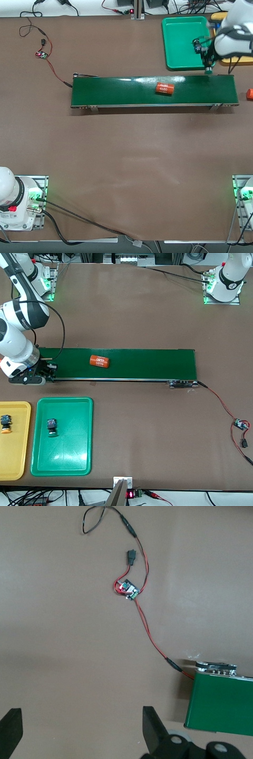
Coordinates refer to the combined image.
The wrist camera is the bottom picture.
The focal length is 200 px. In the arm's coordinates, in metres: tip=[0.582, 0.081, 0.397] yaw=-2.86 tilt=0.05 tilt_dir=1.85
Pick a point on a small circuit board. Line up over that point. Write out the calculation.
Small circuit board: at (128, 591)
Spot straight below the gripper: (93, 637)
Error right in the image: about 0.098 m
Error up in the image: about 0.124 m
Image right, in the arm's axes = (cos(yaw), sin(yaw)) = (cos(-2.86), sin(-2.86)) = (-0.961, -0.278)
Image up, in the arm's axes = (-sin(yaw), cos(yaw)) = (0.278, -0.961)
Move = error right * image right + error up * image up = 0.098 * (-0.961, -0.278) + 0.124 * (0.278, -0.961) = (-0.060, -0.146) m
New position = tip + move = (0.582, 0.081) + (-0.060, -0.146) = (0.522, -0.065) m
Distance to move = sqrt((-0.060)^2 + (-0.146)^2) = 0.158 m
Lined up already (within 0.02 m)? 0.158 >= 0.02, so no
